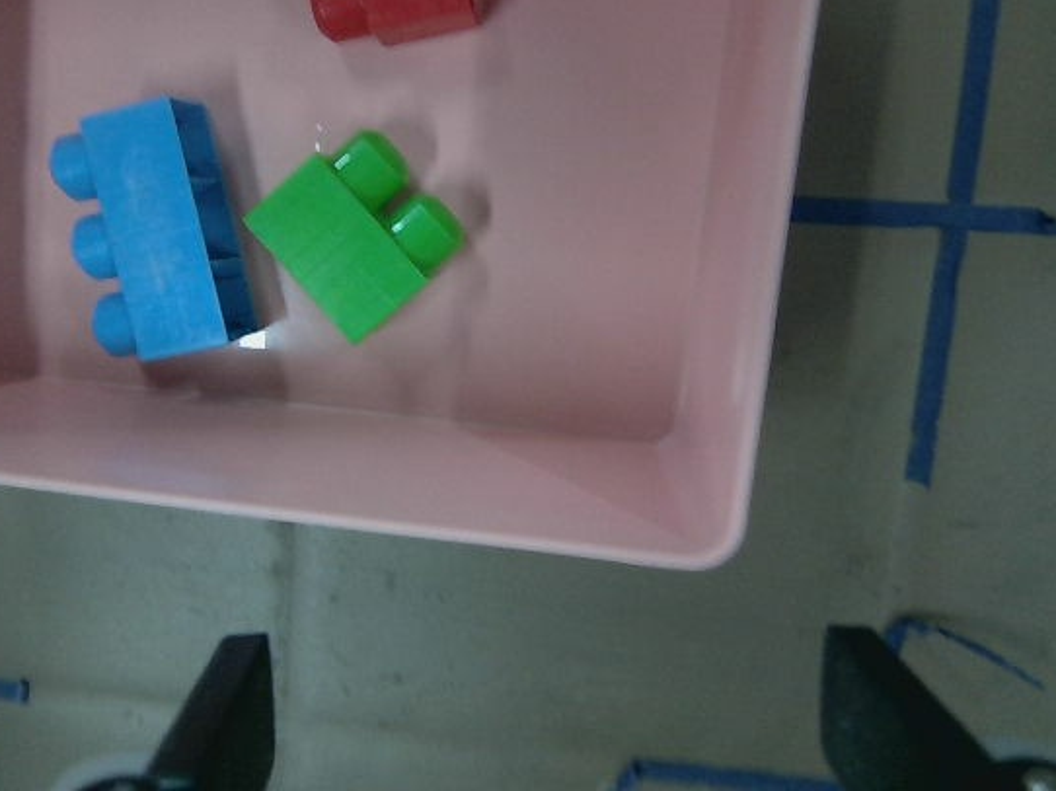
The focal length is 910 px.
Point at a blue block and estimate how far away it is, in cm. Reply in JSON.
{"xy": [162, 236], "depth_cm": 34.0}
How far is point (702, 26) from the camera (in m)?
0.338
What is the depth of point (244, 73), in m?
0.361
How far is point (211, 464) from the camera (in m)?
0.308
